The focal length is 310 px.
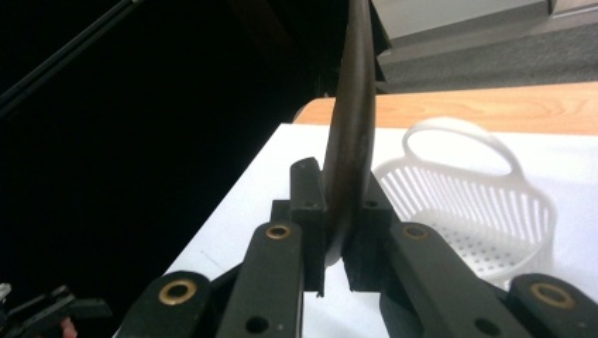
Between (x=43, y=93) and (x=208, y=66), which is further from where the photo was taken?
(x=208, y=66)

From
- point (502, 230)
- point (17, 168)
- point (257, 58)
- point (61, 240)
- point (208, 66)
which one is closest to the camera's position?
point (502, 230)

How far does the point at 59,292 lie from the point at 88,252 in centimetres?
78.4

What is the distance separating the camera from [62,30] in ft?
3.00

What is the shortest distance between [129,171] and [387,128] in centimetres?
94.6

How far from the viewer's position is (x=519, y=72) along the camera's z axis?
1206 mm

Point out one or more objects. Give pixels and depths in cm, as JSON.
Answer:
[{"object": "white basket", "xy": [492, 217], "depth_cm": 26.0}, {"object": "dark comb", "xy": [351, 133], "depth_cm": 7.0}]

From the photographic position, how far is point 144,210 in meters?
1.12

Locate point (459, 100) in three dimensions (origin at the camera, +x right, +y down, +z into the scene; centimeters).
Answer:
(23.3, -9.8, 44.2)

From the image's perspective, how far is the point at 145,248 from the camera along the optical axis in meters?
1.14

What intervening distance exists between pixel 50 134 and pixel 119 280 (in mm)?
547

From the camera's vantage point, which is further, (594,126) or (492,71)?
(492,71)

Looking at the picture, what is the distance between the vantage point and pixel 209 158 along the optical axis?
1272 millimetres

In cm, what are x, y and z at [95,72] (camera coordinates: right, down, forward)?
(-64.7, -30.6, 96.9)

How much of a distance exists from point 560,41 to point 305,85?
107.0cm

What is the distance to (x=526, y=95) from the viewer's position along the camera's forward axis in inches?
15.13

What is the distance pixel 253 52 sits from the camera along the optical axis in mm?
1366

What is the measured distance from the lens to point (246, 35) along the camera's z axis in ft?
4.37
